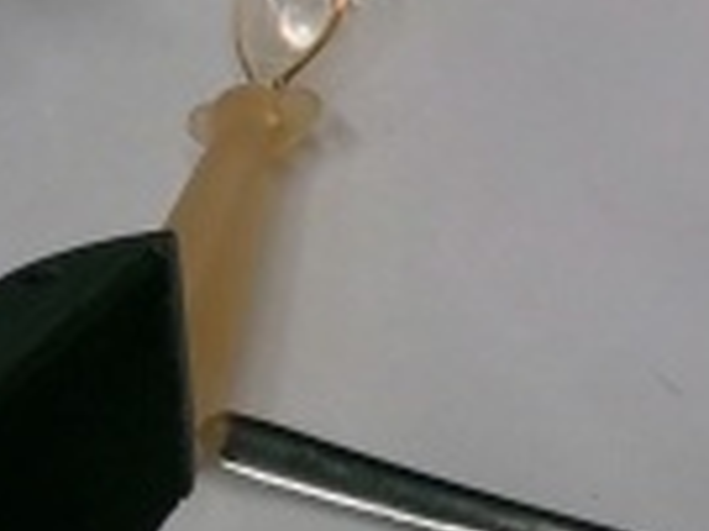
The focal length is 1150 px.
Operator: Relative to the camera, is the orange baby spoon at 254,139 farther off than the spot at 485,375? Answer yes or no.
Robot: Yes.
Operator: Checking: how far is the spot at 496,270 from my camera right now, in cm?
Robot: About 19.5 cm.
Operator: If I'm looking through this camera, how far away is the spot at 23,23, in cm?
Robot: About 29.3 cm.
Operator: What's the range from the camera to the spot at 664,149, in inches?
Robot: About 7.9 in.
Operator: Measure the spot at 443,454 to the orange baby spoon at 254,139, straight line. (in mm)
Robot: About 78 mm.
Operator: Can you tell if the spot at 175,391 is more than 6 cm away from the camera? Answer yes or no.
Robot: Yes.
